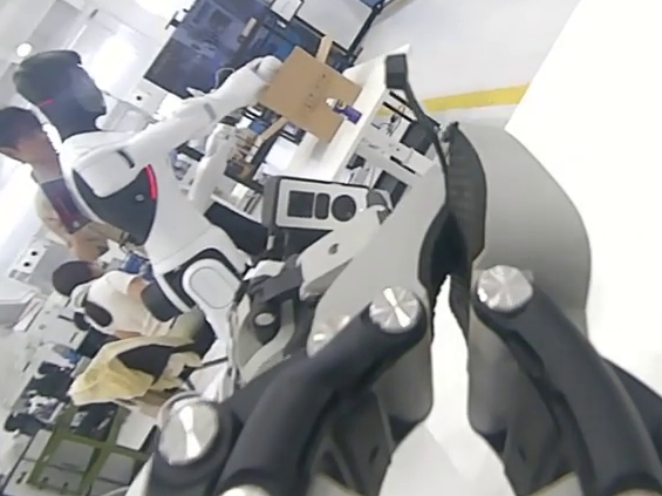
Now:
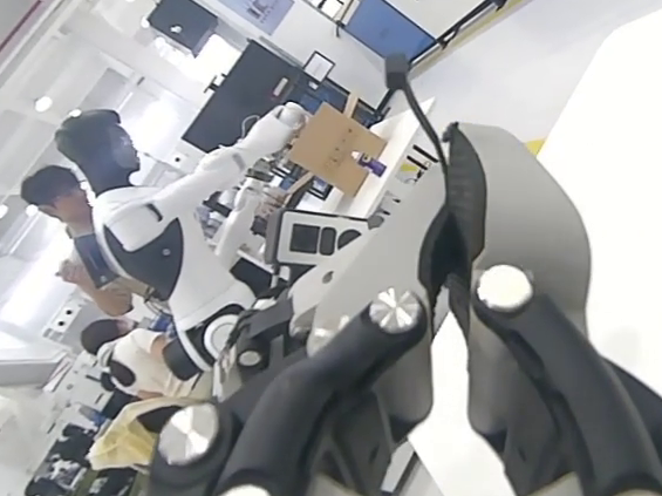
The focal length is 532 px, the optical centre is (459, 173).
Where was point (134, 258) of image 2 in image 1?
[106, 204]
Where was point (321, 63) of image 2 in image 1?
[289, 0]
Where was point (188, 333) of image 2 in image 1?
[165, 276]
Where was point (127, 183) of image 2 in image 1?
[93, 127]
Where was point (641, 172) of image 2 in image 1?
[618, 136]
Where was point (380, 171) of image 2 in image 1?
[355, 118]
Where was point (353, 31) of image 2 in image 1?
out of view
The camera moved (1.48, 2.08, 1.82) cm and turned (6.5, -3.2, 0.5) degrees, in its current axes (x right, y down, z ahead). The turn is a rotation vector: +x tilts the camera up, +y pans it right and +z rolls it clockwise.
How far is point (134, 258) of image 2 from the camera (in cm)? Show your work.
Match in image 1: (106, 204)
Lens distortion: too large to triangulate
Estimated depth ≈ 147.3 cm
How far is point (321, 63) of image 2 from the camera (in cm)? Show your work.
Match in image 1: (289, 0)
Lens distortion: small
With the camera's turn undone = (289, 0) rotated by (-6.5, 3.2, -0.5) degrees = (324, 68)
Shift in y = 68 − 63 = 5 px, too small to triangulate
Estimated depth ≈ 510.5 cm
